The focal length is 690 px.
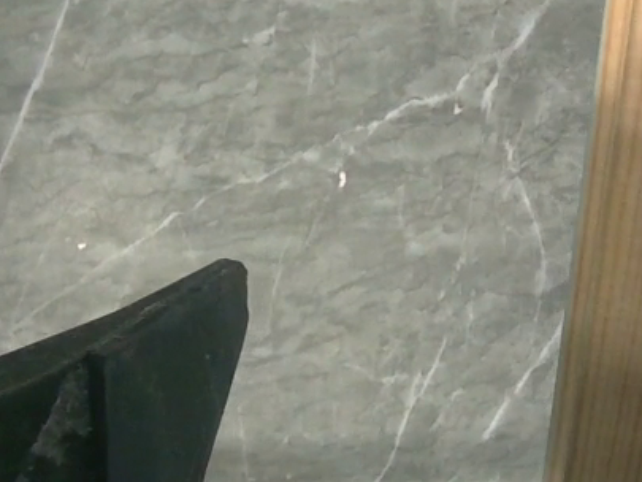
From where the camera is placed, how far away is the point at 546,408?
1.192ft

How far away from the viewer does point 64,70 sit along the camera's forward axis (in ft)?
1.192

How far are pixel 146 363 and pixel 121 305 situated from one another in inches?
10.48

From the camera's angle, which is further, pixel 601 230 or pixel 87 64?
pixel 87 64

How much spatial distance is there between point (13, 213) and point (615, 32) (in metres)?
0.343

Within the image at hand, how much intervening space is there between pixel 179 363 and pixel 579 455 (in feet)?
0.213

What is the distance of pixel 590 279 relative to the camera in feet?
0.273

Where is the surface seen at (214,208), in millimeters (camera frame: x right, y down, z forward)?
(-51, -17, 364)

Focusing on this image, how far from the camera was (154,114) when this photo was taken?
14.30 inches

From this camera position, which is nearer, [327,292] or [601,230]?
[601,230]

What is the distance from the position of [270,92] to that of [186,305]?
0.839 ft

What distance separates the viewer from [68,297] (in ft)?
1.199

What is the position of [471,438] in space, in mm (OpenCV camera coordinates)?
(80, 105, 364)

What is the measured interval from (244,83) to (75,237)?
111mm

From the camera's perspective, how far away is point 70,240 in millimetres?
365

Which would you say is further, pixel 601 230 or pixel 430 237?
pixel 430 237

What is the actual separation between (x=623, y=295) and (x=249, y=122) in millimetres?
297

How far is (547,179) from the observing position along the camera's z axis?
0.362 metres

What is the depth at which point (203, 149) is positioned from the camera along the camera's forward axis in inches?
14.29

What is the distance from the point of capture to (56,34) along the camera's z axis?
36.3 cm

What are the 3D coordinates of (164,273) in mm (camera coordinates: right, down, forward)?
(-75, 15, 365)
